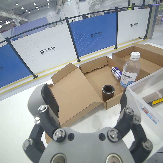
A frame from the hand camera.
What's the camera's distance to the cardboard box @ (72, 95)?
0.36 metres
Depth to pixel (145, 40), please.
2.59 metres
Can you tell how far pixel (93, 4) is from the camera?
2.43 metres
depth from camera for pixel (44, 5)
2.74 metres
Estimate the distance that separates pixel (137, 85) and the cardboard box @ (72, 95).
0.29 metres
